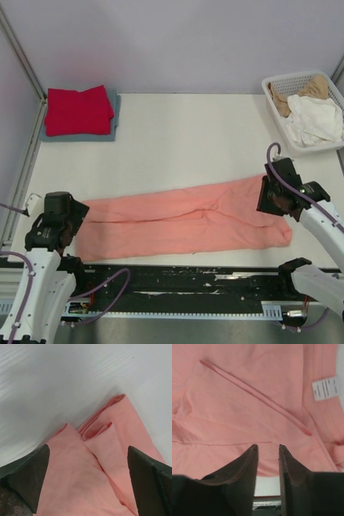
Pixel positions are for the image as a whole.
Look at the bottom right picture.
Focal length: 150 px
Query: The white label @ (325, 388) — depth? No need to be exact. Tell me briefly.
Result: 207 mm or so.
Query: I need to line up with the white label @ (325, 388). How far sideways? No need to be exact. Tell me briefly.
Result: Probably 76 mm to the right.
